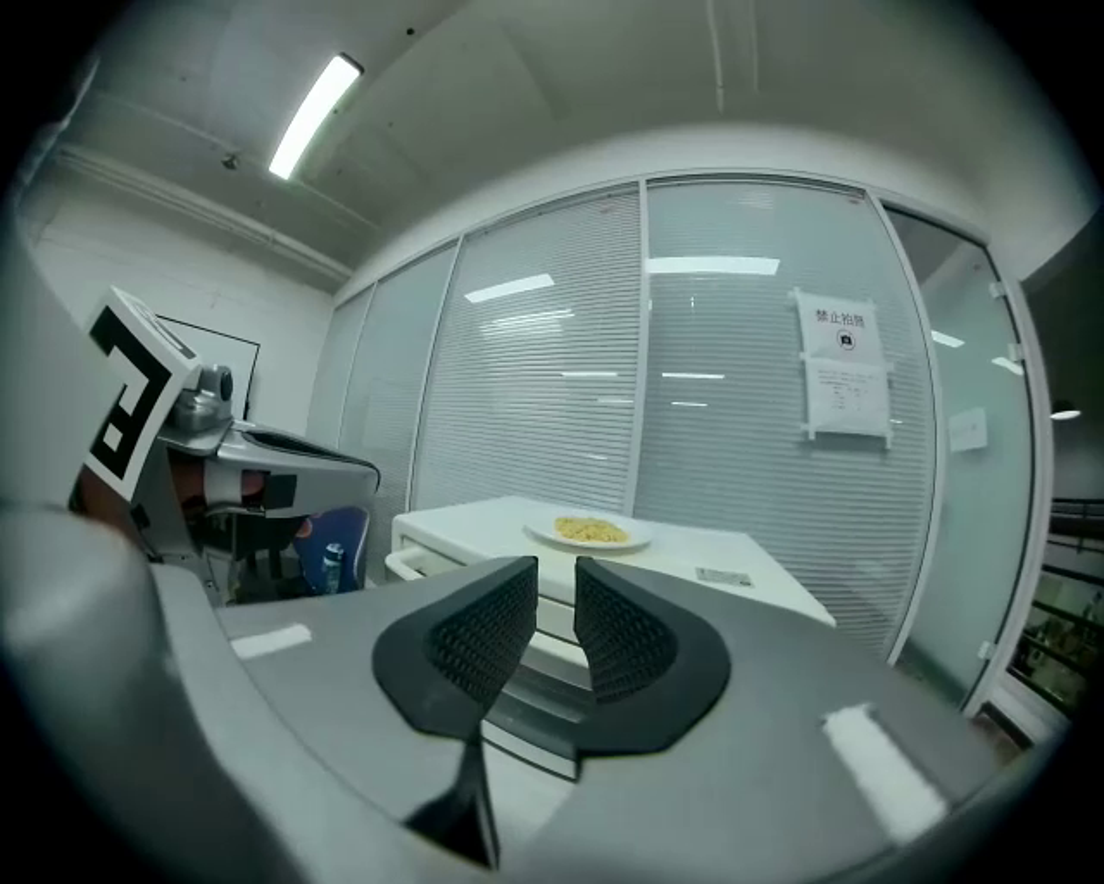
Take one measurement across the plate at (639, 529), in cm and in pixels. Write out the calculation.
True size ≈ 14.1 cm
Opposite edges: (526, 525), (650, 534)
Size in the image = sqrt((650 - 526)^2 + (534 - 525)^2) = 124 px
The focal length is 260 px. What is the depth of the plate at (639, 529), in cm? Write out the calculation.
Depth = focal length * true size / size in the image = 260 * 14.1 / 124 = 29.6 cm
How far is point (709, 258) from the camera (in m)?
0.73
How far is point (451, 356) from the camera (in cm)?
120.7
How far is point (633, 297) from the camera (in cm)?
84.1
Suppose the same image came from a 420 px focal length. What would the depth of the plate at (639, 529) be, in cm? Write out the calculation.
Depth = focal length * true size / size in the image = 420 * 14.1 / 124 = 47.8 cm
